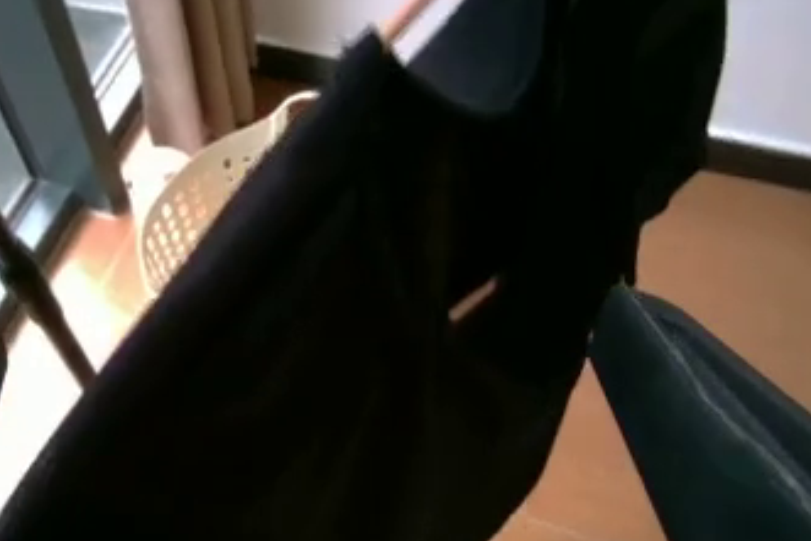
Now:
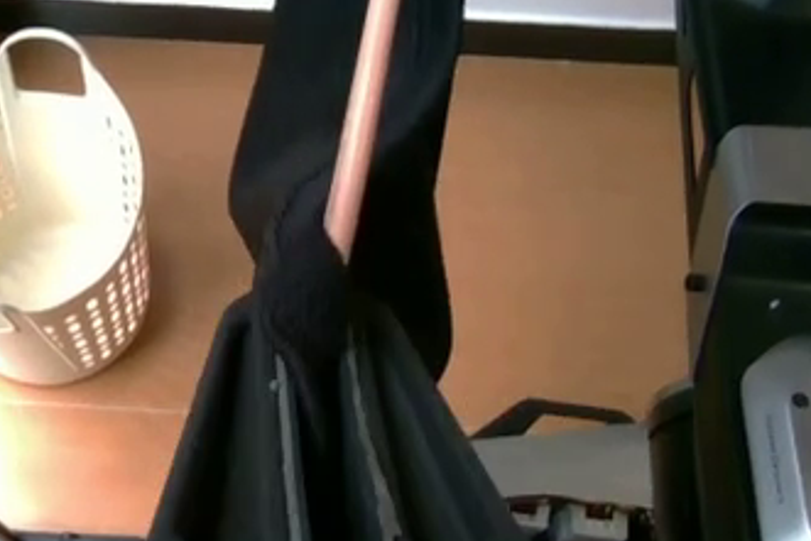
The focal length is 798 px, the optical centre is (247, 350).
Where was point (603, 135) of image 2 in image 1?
out of view
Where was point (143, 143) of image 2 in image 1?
hidden
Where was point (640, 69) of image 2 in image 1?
out of view
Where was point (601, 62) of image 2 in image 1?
out of view
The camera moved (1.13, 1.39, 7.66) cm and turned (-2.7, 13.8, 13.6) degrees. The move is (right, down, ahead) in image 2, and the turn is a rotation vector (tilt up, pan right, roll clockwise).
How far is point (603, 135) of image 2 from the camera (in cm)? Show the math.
Match in image 1: out of view, so can't triangulate
Depth by eye ≈ 147.9 cm
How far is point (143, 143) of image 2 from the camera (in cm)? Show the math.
Match in image 1: hidden, so can't triangulate
Depth by eye ≈ 149.2 cm
